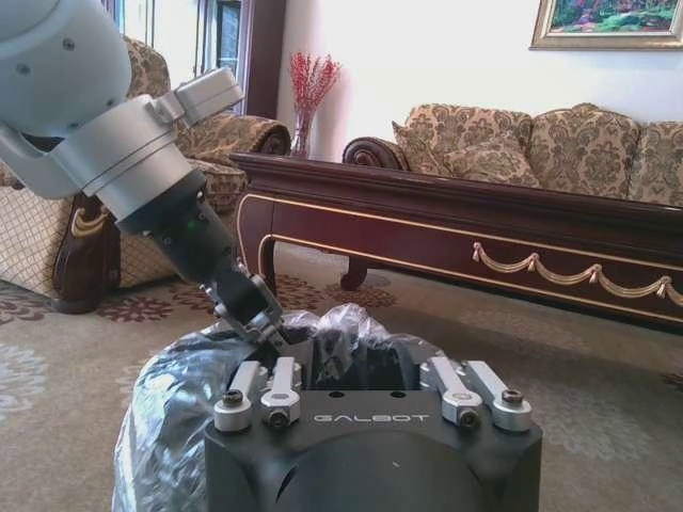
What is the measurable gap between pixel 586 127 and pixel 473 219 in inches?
74.65

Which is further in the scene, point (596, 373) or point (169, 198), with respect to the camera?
point (596, 373)

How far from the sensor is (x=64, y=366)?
3.039 ft

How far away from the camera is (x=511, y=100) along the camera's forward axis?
8.703 ft

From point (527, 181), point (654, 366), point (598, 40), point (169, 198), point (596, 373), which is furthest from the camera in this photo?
point (598, 40)

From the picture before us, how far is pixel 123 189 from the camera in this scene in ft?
0.845

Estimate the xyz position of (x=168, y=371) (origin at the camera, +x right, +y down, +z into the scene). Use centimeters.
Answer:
(-9.7, 6.5, 23.9)

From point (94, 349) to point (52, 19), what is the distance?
970 millimetres

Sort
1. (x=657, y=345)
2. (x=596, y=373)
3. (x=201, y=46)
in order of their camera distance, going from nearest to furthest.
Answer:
(x=596, y=373), (x=657, y=345), (x=201, y=46)

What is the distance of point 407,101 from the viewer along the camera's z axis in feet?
9.592

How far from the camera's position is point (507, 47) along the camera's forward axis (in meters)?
2.620

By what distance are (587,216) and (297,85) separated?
104.08 inches

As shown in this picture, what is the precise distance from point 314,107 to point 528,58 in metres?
1.457

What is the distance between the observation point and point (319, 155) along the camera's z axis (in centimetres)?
323.6

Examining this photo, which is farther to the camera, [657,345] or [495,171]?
[495,171]

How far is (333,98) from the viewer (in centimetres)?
314.0

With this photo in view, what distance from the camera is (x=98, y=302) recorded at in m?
1.260

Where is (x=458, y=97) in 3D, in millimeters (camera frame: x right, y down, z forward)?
(815, -1081, 2784)

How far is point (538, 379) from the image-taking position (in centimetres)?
115.3

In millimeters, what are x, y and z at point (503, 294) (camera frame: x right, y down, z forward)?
(792, 171, 1981)

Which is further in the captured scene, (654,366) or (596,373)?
(654,366)

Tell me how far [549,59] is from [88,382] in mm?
2881

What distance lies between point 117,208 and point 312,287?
4.894 ft
